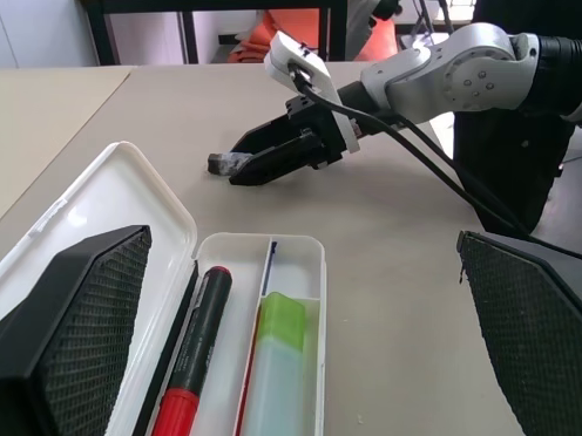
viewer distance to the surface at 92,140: 495 mm.
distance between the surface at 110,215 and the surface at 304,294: 128 mm.
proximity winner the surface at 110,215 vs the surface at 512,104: The surface at 110,215.
